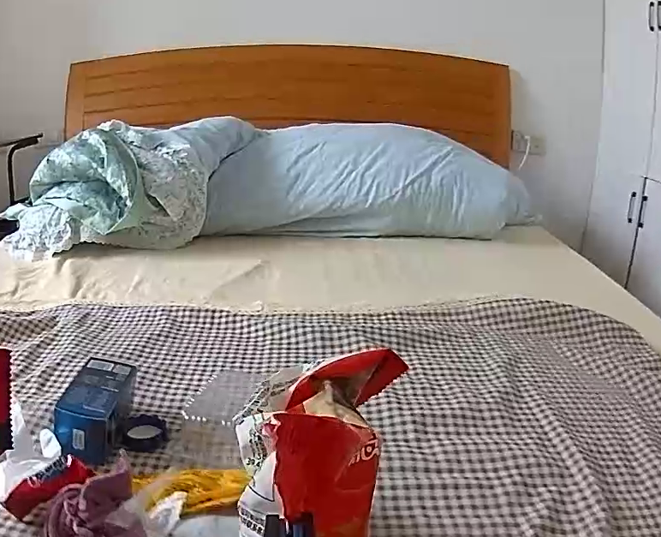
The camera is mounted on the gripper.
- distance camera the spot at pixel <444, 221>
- Depth: 1.387 metres.
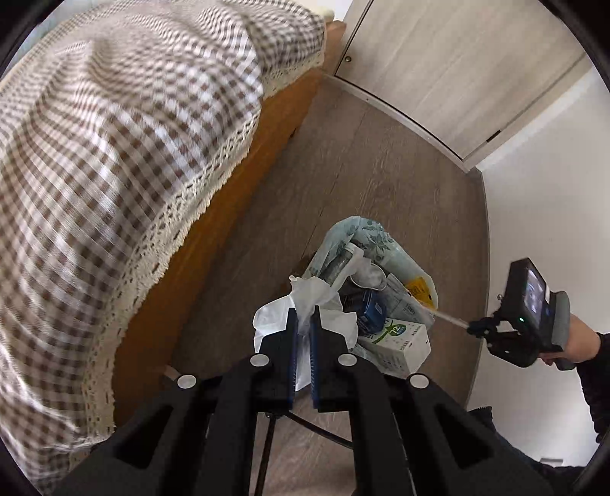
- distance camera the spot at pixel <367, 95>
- Depth: 0.897 metres.
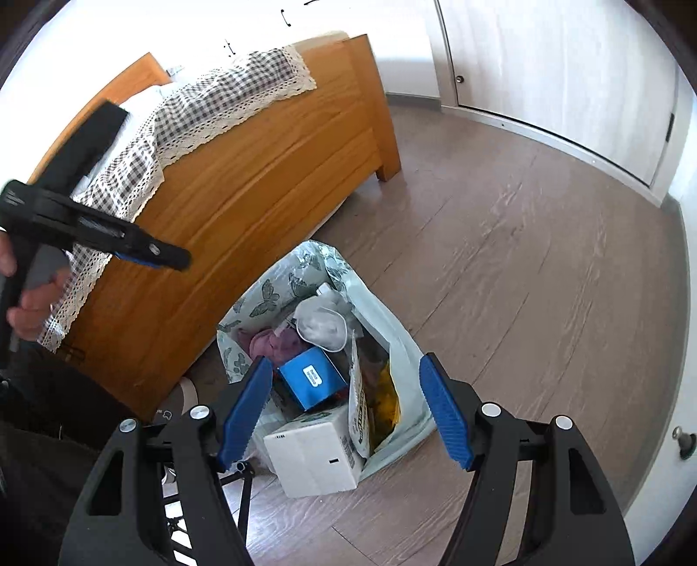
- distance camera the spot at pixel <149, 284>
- Depth: 0.385 metres.
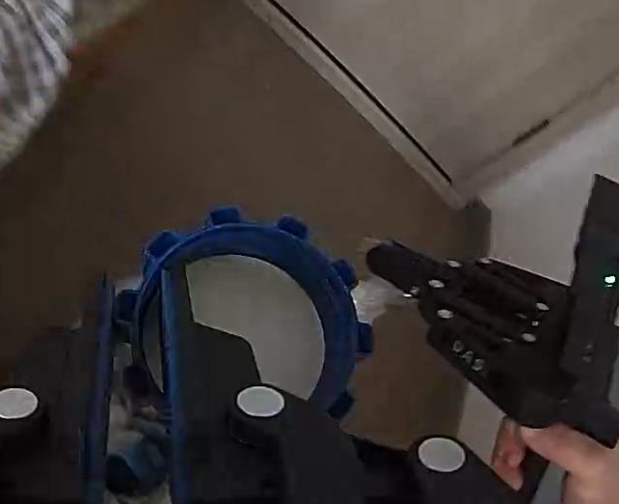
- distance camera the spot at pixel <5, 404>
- Depth: 0.076 metres.
